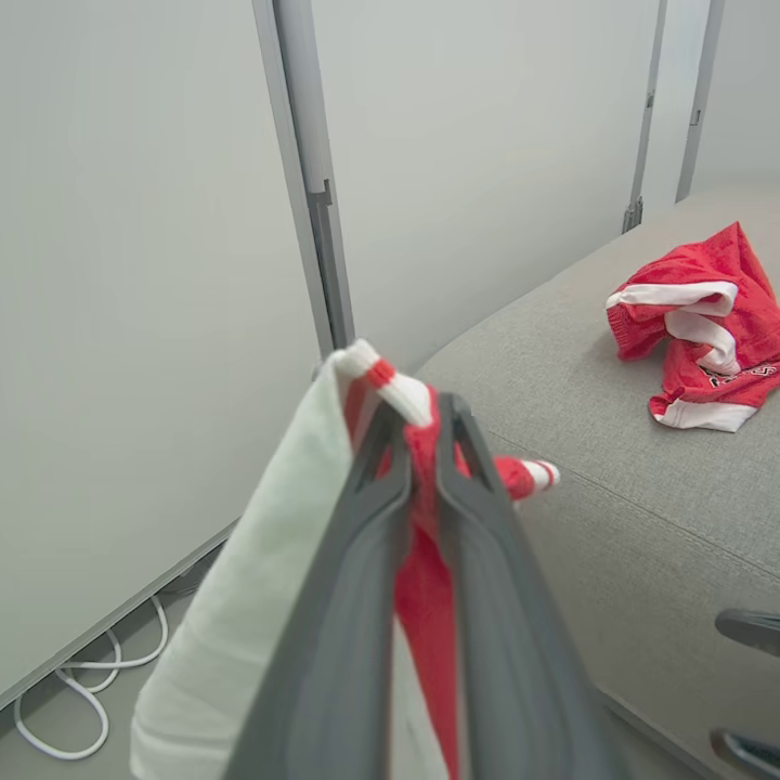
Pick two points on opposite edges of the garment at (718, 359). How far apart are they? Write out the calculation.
Physical span ≈ 15.7 cm
Endpoints: (660, 259), (751, 415)
Span in the image = √((751 - 660)² + (415 - 259)²) = 181 px
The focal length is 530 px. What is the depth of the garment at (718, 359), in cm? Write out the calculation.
Depth = focal length · physical span / span in the image = 530 · 15.7 / 181 = 46.0 cm
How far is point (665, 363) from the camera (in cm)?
51.0
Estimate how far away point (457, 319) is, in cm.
105.9
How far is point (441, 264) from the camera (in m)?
0.962
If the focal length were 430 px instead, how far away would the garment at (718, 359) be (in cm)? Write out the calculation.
Depth = focal length · physical span / span in the image = 430 · 15.7 / 181 = 37.3 cm
